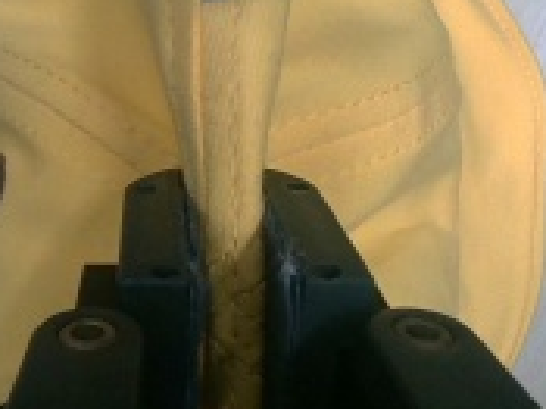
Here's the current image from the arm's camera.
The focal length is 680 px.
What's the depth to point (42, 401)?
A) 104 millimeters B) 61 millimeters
B
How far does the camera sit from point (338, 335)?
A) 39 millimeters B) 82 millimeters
B
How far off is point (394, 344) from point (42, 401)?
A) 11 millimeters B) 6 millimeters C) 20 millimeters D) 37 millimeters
D
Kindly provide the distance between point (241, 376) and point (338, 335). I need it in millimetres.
19 millimeters.
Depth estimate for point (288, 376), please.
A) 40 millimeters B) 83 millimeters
B
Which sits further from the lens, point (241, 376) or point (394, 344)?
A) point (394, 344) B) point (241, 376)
B
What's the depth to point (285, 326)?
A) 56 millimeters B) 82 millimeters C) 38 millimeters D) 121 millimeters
B
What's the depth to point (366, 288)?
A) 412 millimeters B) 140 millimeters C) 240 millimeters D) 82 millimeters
D
